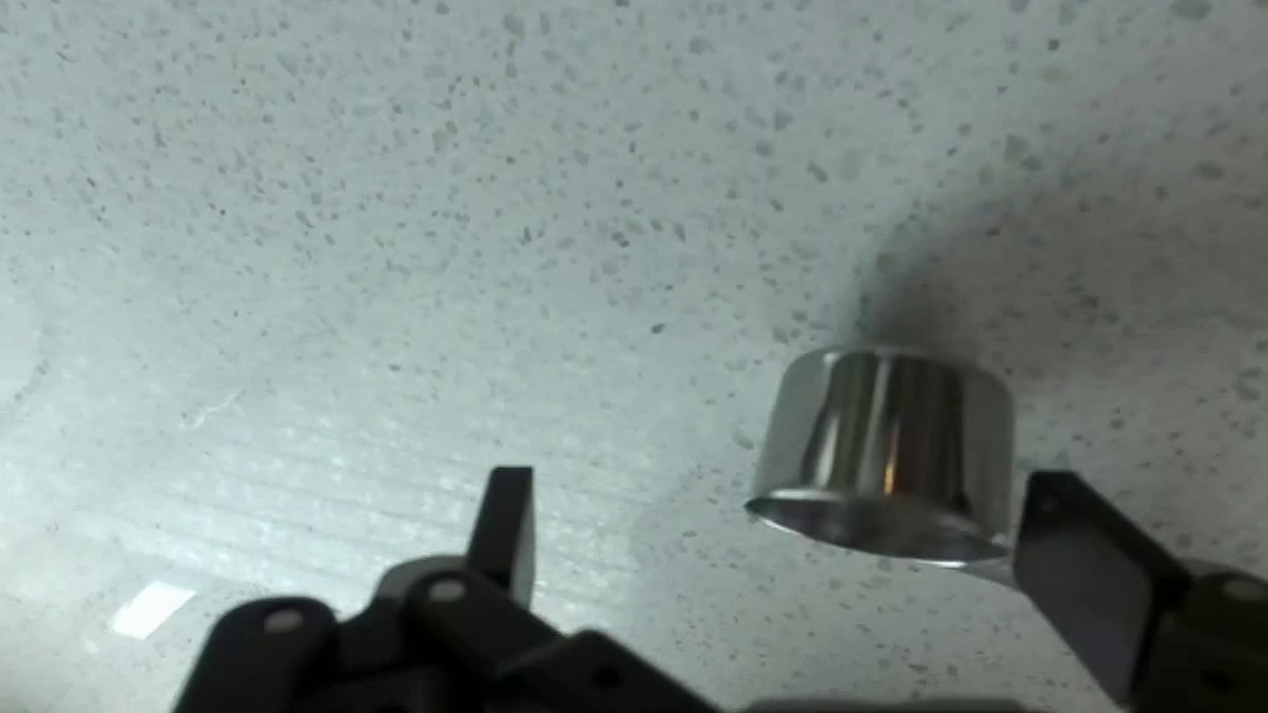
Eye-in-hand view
Is the counter @ <302, 182> nearer the camera than the measuring cup @ <883, 451>, or is it the reverse? Reply in plain English. -> The measuring cup is closer.
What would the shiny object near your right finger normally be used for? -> Measuring or scooping ingredients.
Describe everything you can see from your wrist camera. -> A shiny metal cup with a handle sits on a pale, speckled surface, toward the right side of the view. Two black gripper fingers reach in from the bottom of the image, with the right one close to the cup. Light reflects off the surface on the left, and a soft shadow falls behind the cup.
What's the minimum gripper opening that fits around the measuring cup @ <883, 451>? Reply in plain English. -> Best guess: 48 millimeters.
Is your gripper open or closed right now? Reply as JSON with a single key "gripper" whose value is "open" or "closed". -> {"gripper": "open"}
